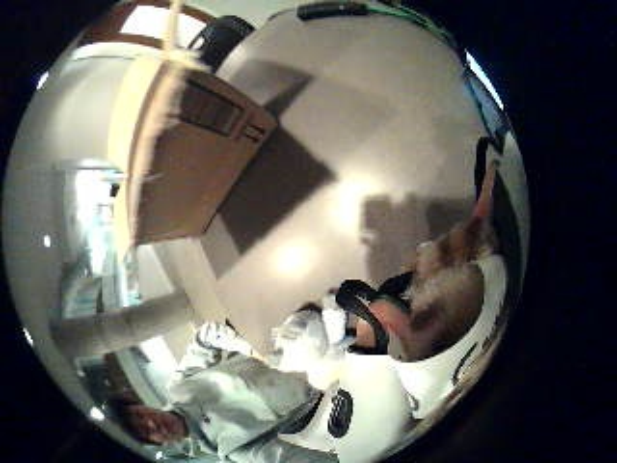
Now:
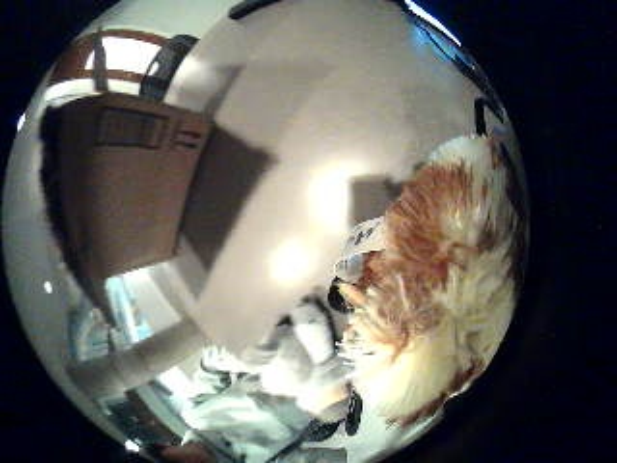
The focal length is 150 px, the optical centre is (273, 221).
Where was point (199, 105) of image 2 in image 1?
[259, 98]
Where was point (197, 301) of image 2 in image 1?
[218, 278]
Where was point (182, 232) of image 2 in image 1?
[218, 215]
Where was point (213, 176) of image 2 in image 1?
[267, 171]
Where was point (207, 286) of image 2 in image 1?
[235, 267]
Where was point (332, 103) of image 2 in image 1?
[389, 143]
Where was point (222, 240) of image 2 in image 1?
[265, 229]
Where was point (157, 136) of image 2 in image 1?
[230, 124]
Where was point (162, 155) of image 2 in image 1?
[229, 142]
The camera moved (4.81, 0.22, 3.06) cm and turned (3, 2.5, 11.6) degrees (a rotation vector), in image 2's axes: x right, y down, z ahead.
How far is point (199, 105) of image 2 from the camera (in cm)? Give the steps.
In image 1: (259, 98)
Lens distortion: too large to triangulate
Depth by eye ≈ 19.3 cm
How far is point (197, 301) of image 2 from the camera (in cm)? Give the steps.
In image 1: (218, 278)
Lens distortion: too large to triangulate
Depth by eye ≈ 25.2 cm
